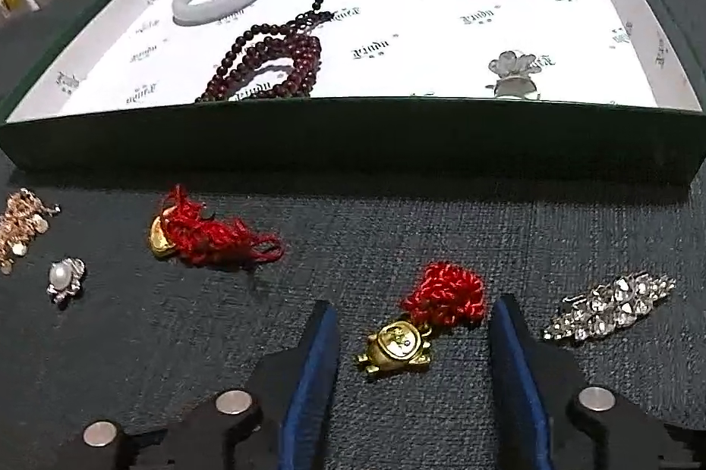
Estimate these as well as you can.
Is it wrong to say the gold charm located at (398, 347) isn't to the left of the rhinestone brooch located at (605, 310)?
Yes.
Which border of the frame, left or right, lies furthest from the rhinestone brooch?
Left.
